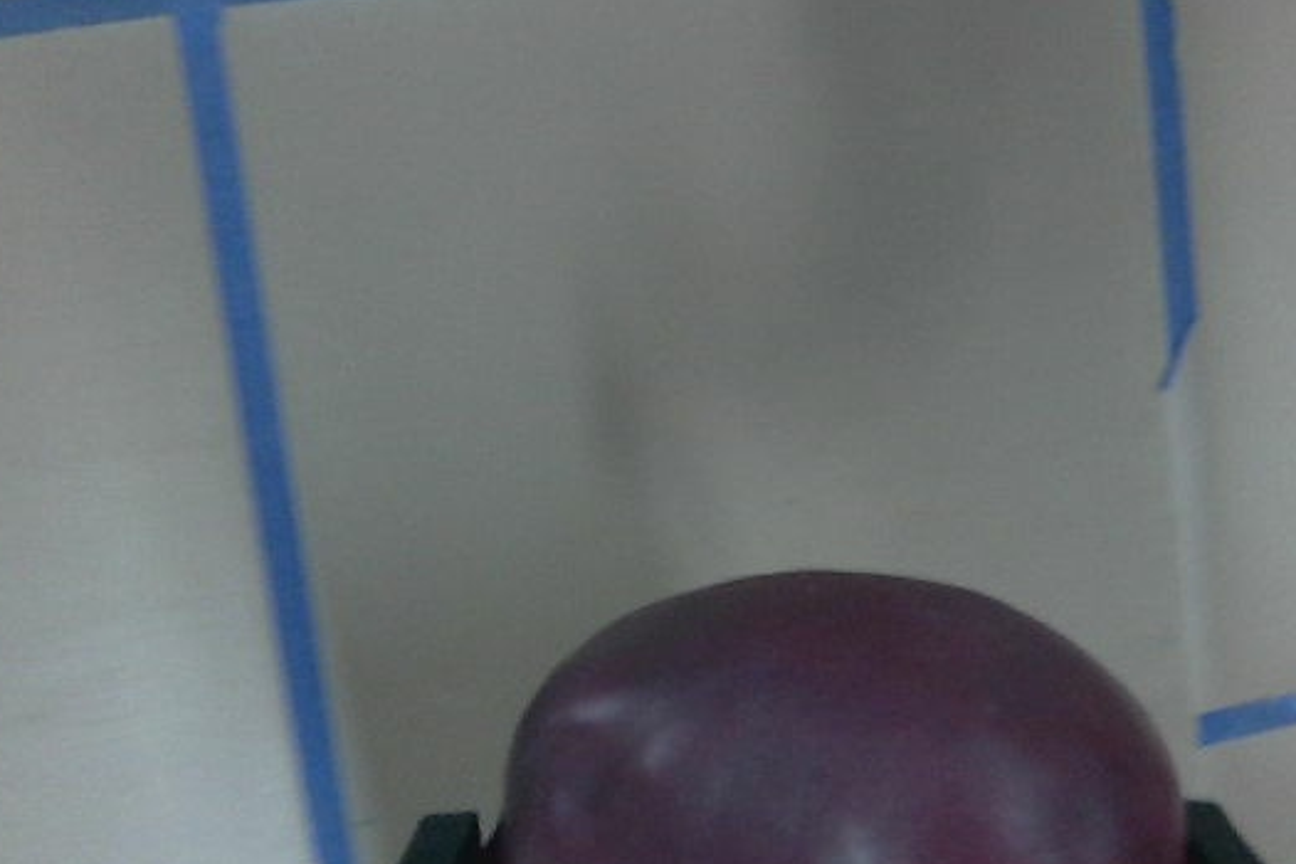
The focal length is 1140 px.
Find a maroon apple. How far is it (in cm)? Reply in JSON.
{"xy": [808, 791], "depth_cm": 13.1}
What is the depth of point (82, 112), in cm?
26.8
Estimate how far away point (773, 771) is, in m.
0.133
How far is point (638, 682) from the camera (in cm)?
14.5
